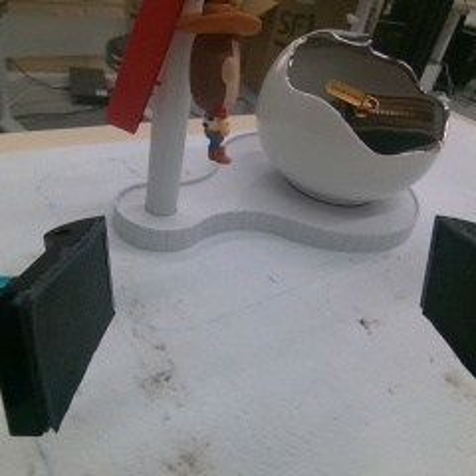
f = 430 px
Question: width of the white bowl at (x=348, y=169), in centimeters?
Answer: 12.3

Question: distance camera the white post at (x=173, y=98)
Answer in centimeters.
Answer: 23.0

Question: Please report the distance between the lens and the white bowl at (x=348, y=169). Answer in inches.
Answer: 11.0

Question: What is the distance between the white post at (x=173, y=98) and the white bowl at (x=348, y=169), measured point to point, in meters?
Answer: 0.122

